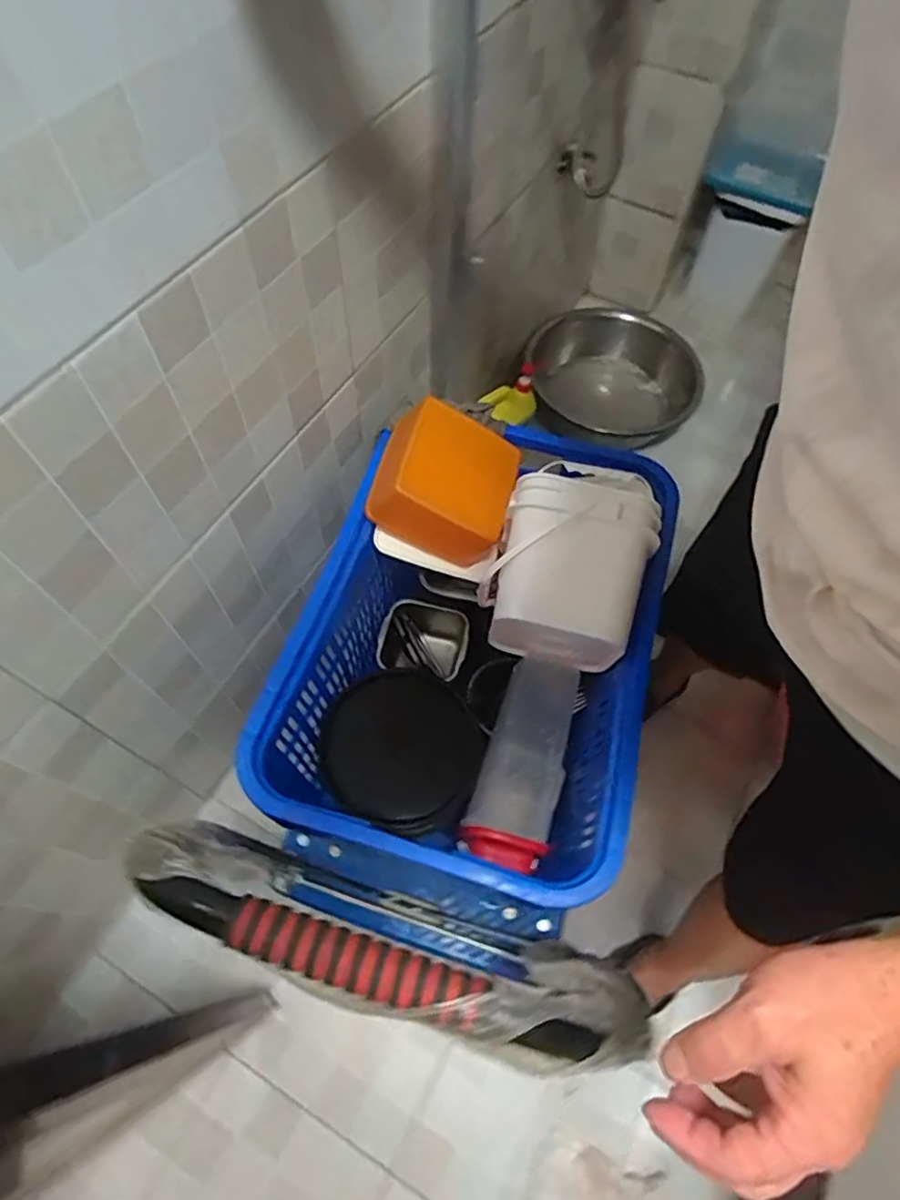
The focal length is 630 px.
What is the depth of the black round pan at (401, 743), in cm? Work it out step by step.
Endpoints: (317, 743), (487, 742)
Real span ≈ 27.3 cm
Span in pixels = √((487 − 317)² + (743 − 742)²) = 170 px
Depth = focal length × real span / span in pixels = 630 × 27.3 / 170 = 101.2 cm
